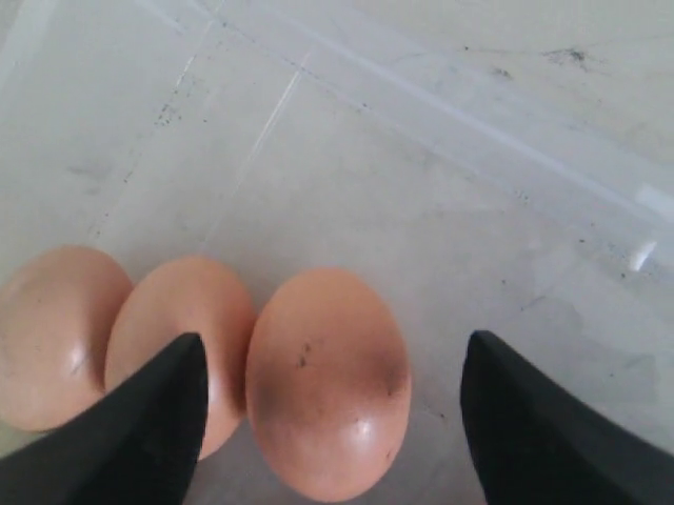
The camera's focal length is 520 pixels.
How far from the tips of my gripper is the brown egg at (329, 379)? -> around 0.3 centimeters
